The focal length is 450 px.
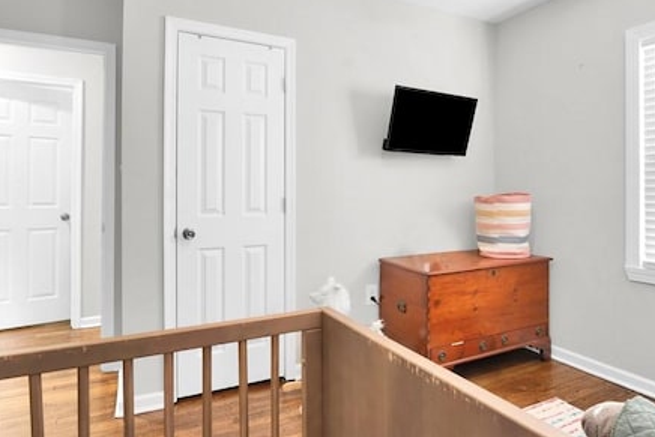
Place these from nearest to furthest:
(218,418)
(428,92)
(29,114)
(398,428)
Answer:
(398,428), (218,418), (428,92), (29,114)

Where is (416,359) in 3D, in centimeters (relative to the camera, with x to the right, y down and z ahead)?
(19, 29, 91)

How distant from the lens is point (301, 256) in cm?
290

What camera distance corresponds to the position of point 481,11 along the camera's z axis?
3230 mm

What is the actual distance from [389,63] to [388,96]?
0.24m

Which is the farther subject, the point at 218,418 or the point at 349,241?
the point at 349,241

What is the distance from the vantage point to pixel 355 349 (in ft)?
3.64

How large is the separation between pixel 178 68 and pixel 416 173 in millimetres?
1704

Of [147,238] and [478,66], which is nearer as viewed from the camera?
[147,238]

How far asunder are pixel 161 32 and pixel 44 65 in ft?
6.41

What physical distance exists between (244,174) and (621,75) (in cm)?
238

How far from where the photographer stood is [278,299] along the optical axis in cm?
284

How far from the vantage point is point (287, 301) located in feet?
9.38

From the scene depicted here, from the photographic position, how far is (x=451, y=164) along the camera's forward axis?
3352 mm

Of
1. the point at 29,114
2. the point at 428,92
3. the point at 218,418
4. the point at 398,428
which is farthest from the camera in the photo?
the point at 29,114

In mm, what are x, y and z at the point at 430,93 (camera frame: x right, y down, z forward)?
(724, -868, 3012)

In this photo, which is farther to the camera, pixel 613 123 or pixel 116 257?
pixel 116 257

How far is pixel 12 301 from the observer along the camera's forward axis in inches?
164

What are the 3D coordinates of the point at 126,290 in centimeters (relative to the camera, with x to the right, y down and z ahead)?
(-105, 38, 255)

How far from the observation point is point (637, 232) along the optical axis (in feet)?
8.06

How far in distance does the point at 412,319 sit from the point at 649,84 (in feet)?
6.50

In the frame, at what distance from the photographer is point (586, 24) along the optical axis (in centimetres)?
270

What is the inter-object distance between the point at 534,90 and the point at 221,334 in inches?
114
